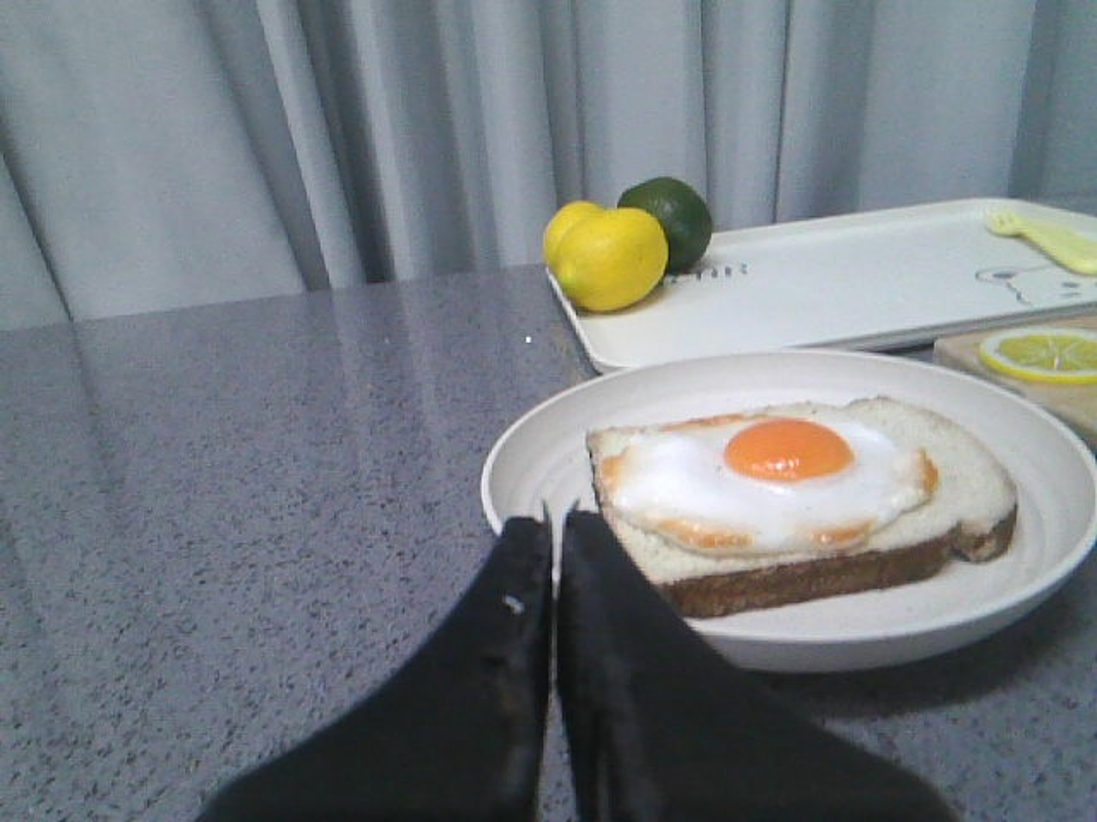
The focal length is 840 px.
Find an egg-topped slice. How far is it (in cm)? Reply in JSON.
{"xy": [729, 487], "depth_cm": 27.4}
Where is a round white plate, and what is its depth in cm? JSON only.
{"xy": [535, 470], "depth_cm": 32.7}
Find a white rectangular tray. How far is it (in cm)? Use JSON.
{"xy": [897, 278], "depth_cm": 55.3}
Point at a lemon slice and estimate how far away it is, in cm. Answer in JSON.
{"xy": [1034, 355], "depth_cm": 36.5}
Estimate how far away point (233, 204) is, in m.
0.669
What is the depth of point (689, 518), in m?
0.261
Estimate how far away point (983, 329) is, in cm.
43.7
